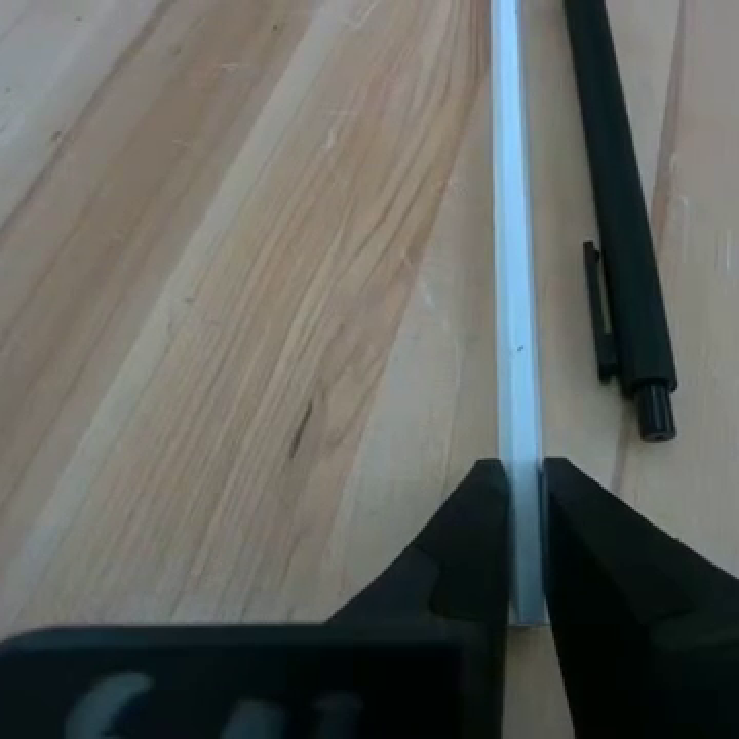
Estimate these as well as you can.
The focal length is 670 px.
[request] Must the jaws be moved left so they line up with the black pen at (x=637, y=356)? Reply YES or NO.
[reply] NO.
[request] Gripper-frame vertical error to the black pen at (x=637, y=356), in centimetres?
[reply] 2.0 up
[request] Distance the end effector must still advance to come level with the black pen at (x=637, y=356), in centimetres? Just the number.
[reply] 1.0
